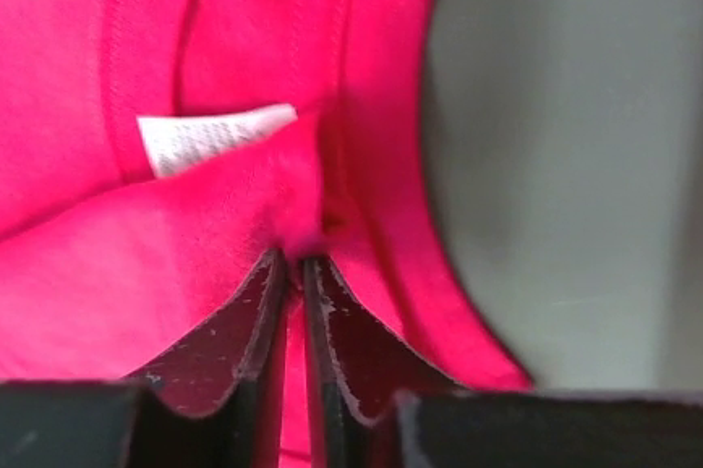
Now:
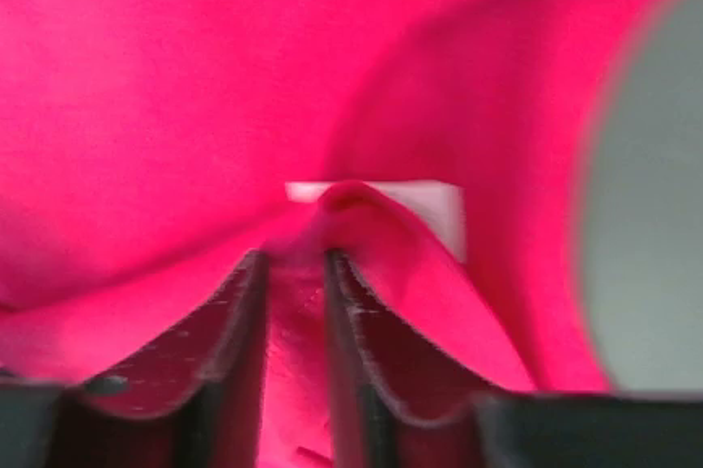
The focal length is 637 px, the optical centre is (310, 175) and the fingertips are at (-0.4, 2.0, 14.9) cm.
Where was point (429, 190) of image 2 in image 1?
[269, 114]
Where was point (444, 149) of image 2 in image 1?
[276, 63]
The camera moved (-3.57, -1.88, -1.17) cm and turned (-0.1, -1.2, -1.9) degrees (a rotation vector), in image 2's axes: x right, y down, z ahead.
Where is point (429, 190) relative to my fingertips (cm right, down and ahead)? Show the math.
Same point in image 1: (269, 114)
Lens distortion: small
Without the rotation = (269, 114) rotated by (0.1, 1.2, 1.9) degrees = (284, 112)
Shift in x = 284 − 429 = -145 px
Pixels from centre = 284 − 310 = -26 px
Depth = (focal length × move right − pixels from centre × move ahead) / shift = (637 × (-3.57) − (-26) × (-1.17)) / (-145) = (-2274.09 − 30.42) / (-145) = -2304.51 / (-145) = 15.9 cm
Right of the camera = (x − centre x) × depth / focal length = (429 − 310) × 15.9 / 637 = 3.0 cm
Down from the camera = (y − centre y) × depth / focal length = (190 − 175) × 15.9 / 637 = 0.4 cm
From the fingertips = (right, down, depth) − fingertips = (3.0, 0.4, 15.9) − (-0.4, 2.0, 14.9) = (3.4, -1.6, 1.0) cm
Is that point where the fingertips would close? no
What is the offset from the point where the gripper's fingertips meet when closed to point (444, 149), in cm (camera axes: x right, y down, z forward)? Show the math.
Same point in image 1: (276, 63)
Lens distortion: small
Without the rotation = (276, 63) rotated by (0.1, 1.2, 1.9) degrees = (293, 61)
Shift in x = 293 − 444 = -151 px
Pixels from centre = 293 − 310 = -17 px
Depth = (focal length × move right − pixels from centre × move ahead) / shift = (637 × (-3.57) − (-17) × (-1.17)) / (-151) = (-2274.09 − 19.89) / (-151) = -2293.98 / (-151) = 15.2 cm
Right of the camera = (x − centre x) × depth / focal length = (444 − 310) × 15.2 / 637 = 3.2 cm
Down from the camera = (y − centre y) × depth / focal length = (149 − 175) × 15.2 / 637 = -0.6 cm
From the fingertips = (right, down, depth) − fingertips = (3.2, -0.6, 15.2) − (-0.4, 2.0, 14.9) = (3.6, -2.6, 0.3) cm
Is that point where the fingertips would close? no
